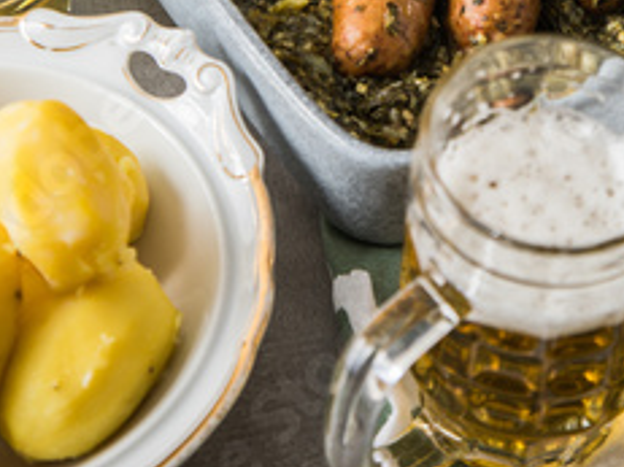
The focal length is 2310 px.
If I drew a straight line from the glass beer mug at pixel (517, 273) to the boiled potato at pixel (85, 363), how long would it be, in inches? 4.9 in.
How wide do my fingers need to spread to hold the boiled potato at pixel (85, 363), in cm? 4.0 cm.
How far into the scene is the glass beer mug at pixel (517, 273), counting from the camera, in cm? 61.4 cm.
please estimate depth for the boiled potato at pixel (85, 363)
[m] 0.638 m.
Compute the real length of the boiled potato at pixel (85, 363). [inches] 2.4 in.
